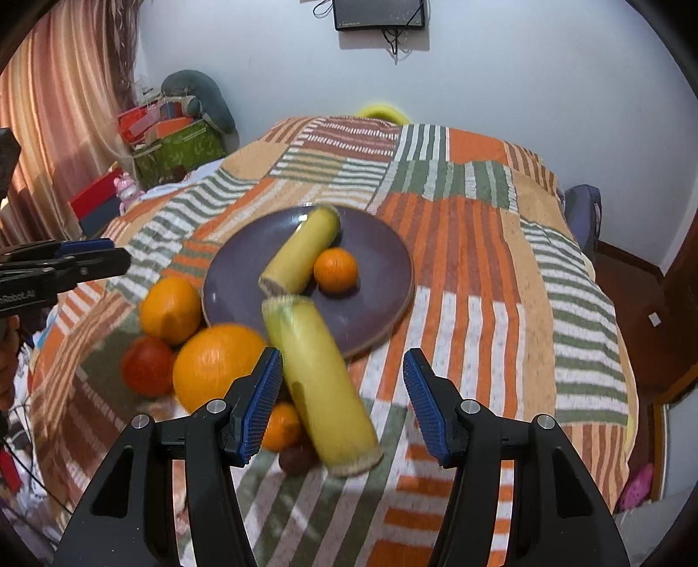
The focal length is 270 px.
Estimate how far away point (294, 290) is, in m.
0.211
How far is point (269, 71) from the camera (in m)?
1.047
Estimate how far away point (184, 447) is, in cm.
6.0
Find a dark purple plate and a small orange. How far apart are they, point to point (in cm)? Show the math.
Dark purple plate: pixel (374, 262), depth ~ 24.9 cm
Small orange: pixel (336, 269), depth ~ 21.9 cm
Offset in the image plane ~ 3.6 cm
Depth offset = 24.9 - 21.9 = 3.0 cm
Total distance = sqrt(offset in the image plane**2 + depth offset**2) = sqrt(3.6**2 + 3.0**2) = 4.7 cm
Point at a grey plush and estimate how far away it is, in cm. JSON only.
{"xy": [192, 96], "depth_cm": 107.3}
